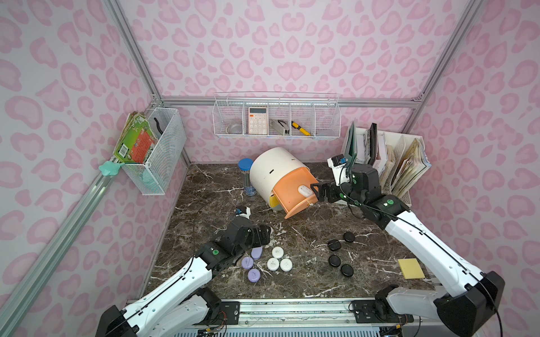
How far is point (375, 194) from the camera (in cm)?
56.1
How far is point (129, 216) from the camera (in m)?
0.802
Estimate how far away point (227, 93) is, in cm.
95.9
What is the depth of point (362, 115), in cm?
104.9
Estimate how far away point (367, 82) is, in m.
0.926
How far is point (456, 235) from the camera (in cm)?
82.4
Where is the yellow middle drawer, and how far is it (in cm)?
(273, 201), 88.1 cm
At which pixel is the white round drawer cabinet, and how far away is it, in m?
(268, 166), 0.931 m
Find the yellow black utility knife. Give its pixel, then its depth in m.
(296, 125), 1.004 m
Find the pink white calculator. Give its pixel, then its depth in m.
(258, 123), 0.973 m
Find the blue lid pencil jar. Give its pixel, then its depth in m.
(245, 164), 0.942 m
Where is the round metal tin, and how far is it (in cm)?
(234, 128), 95.9 cm
